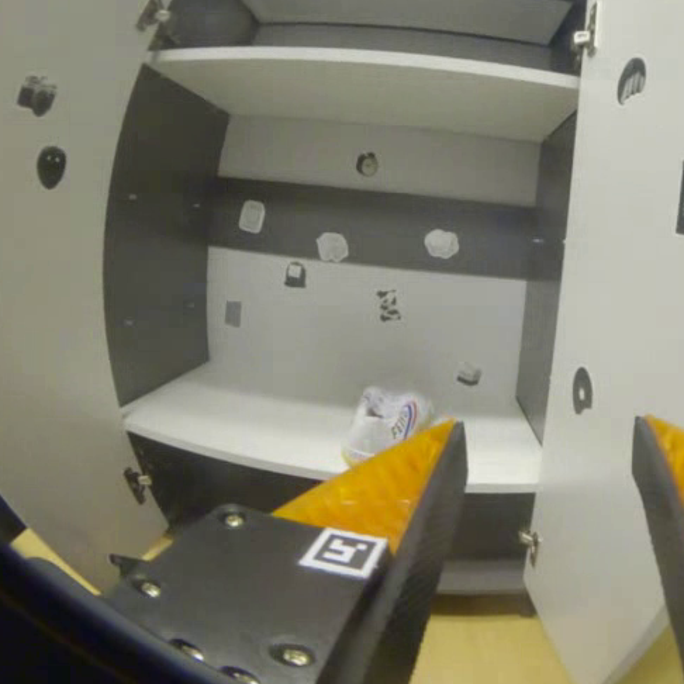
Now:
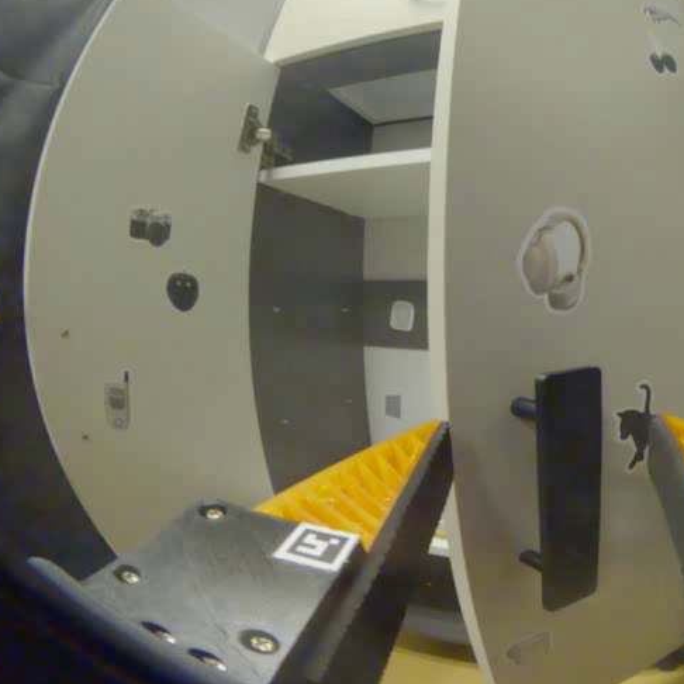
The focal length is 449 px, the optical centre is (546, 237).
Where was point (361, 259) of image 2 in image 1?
[218, 154]
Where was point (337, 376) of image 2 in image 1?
[182, 276]
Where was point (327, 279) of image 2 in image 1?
[184, 170]
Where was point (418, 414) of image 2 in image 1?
[254, 324]
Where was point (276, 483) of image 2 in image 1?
[122, 397]
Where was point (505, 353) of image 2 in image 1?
moved
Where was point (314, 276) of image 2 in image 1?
[172, 169]
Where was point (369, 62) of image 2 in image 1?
out of view
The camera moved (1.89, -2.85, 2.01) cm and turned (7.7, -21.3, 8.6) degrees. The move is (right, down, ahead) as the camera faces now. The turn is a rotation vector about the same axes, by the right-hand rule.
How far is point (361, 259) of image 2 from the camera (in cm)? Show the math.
In image 1: (218, 154)
Lens distortion: too large to triangulate
Depth by eye ~ 60.2 cm
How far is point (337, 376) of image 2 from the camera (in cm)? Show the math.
In image 1: (182, 276)
Lens distortion: too large to triangulate
Depth by eye ~ 51.9 cm
